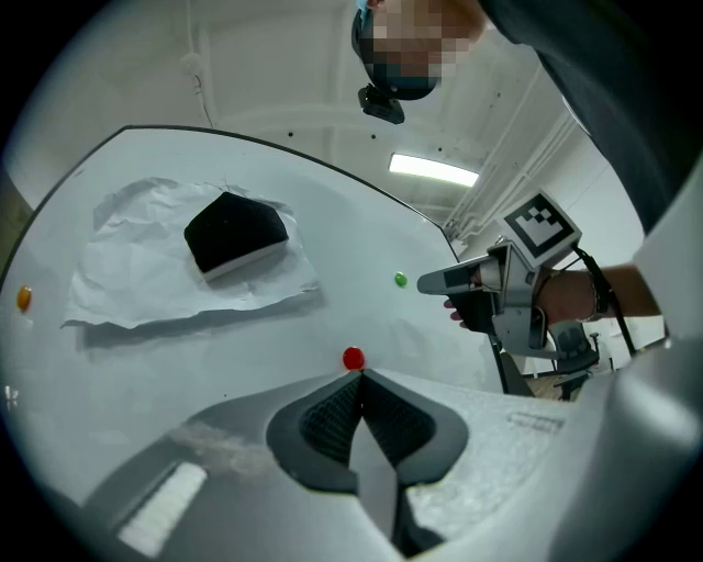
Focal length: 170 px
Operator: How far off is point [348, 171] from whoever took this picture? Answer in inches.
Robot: Somewhere near 88.7 in.
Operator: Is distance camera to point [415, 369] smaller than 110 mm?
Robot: No
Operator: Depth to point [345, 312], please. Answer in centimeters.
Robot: It's roughly 22.4 cm from the lens.
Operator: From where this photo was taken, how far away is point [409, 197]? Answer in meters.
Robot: The depth is 2.701 m.
